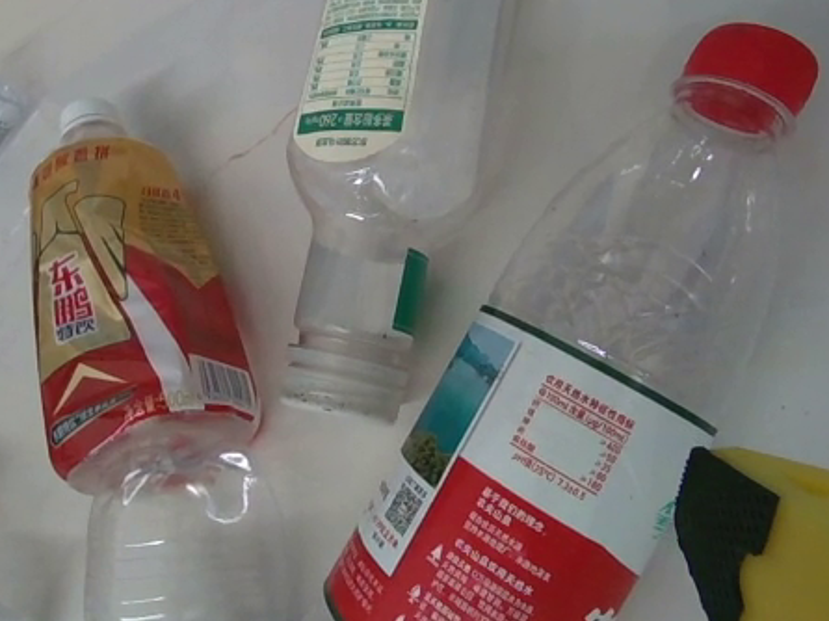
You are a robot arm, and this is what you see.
Relative position in the image: is the bottle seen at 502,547 right or left of the red cap seen at 763,58?
[A] left [B] right
A

Would the fingertips undershoot the bottle if the gripper advanced 0.1 metres?
[A] Yes [B] No
B

For the bottle to reach the red cap seen at 763,58, which vertical direction in the image does it need to move?
[A] up [B] down
A

